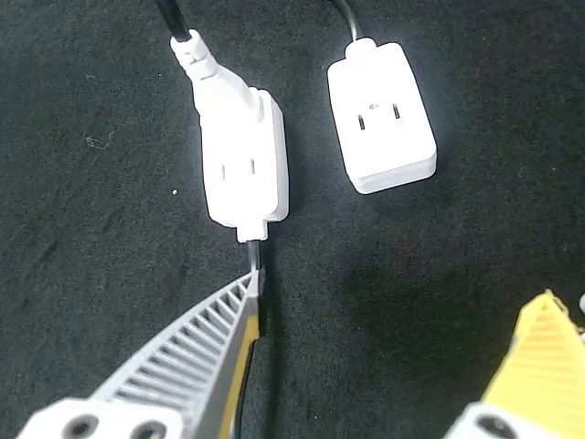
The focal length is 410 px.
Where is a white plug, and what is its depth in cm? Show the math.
Position in the image: (387, 141)
Opposite edges: (360, 39), (398, 185)
Size in the image = √((398 - 360)² + (185 - 39)²) = 151 px
True size ≈ 5.6 cm
Depth = focal length · true size / size in the image = 410 · 5.6 / 151 = 15.2 cm
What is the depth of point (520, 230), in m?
0.14
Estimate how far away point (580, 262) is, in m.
0.14
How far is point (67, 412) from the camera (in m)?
0.07
